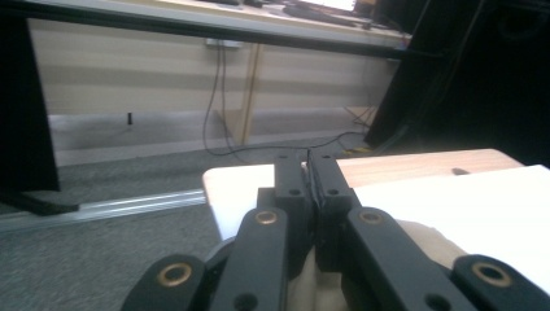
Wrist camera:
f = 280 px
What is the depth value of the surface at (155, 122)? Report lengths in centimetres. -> approx. 163.4cm
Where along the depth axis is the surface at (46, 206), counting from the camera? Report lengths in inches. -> approx. 38.4in
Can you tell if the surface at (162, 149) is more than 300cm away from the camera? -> no
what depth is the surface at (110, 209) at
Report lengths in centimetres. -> approx. 108.2cm
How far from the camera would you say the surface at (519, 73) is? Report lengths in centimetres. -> approx. 124.6cm
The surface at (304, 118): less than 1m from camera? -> no
